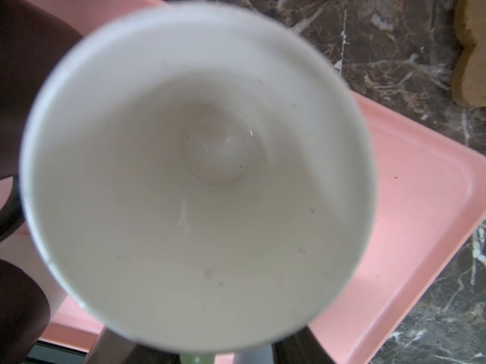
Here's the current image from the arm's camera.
The planar move that aligns the end effector with the pink tray near (x=438, y=180) is 16 cm right and 2 cm up.
Counting only the direction the gripper points, the pink tray near (x=438, y=180) is ahead of the jaw tips by 8 cm.
